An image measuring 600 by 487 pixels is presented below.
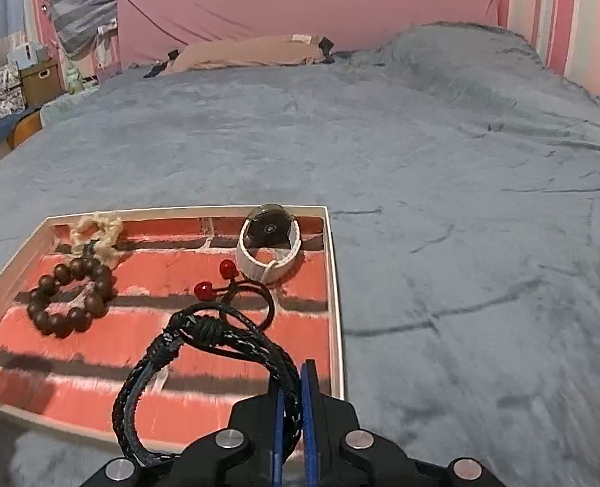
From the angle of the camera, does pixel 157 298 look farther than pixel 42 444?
Yes

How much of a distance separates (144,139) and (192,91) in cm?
38.3

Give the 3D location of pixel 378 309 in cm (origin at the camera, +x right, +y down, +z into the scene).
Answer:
(6.5, 5.3, 27.7)

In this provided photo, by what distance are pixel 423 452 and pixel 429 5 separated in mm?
1892

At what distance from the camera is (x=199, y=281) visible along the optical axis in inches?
11.80

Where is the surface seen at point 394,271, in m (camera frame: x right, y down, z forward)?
(0.087, 0.024, 0.314)

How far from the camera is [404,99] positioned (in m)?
0.837

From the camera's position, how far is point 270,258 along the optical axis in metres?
0.324

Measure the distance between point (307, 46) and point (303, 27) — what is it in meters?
0.166

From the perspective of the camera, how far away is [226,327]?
111 millimetres

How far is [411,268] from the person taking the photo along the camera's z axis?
12.48 inches

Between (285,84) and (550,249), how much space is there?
831 millimetres

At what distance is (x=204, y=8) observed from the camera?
1424 millimetres

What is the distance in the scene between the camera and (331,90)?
87.8 cm

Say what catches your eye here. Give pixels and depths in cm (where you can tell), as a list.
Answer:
- white-strapped watch (270, 245): 34.2 cm
- cream scrunchie (99, 234): 33.0 cm
- grey plush bedspread (487, 208): 40.0 cm
- brown bead bracelet (73, 296)

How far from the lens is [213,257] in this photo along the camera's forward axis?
1.076ft

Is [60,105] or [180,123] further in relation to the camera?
[60,105]

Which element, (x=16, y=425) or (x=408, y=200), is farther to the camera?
(x=408, y=200)
